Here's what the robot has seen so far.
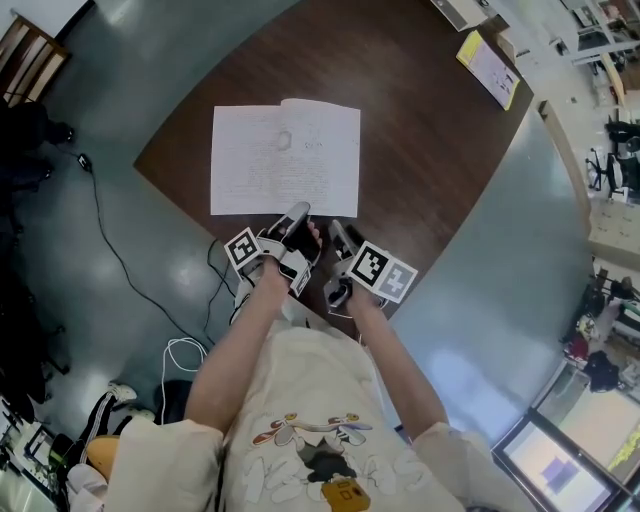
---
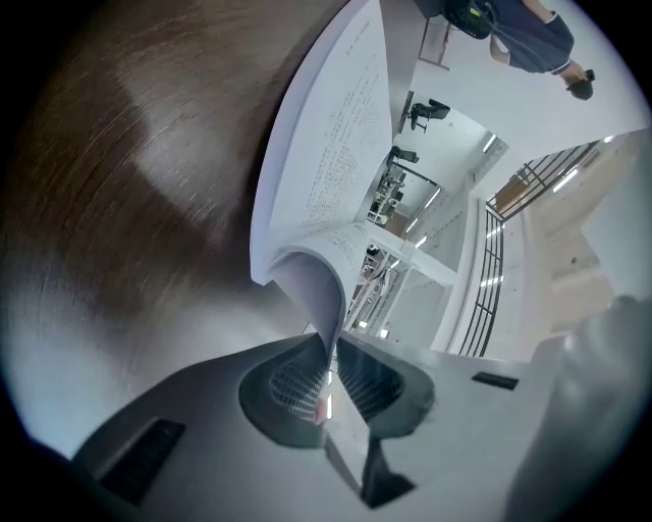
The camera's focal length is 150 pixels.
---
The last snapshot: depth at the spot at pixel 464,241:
2.36 m
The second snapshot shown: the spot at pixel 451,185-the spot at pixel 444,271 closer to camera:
the spot at pixel 444,271
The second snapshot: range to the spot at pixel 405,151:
3.36 m
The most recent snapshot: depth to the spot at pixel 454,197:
3.76 m
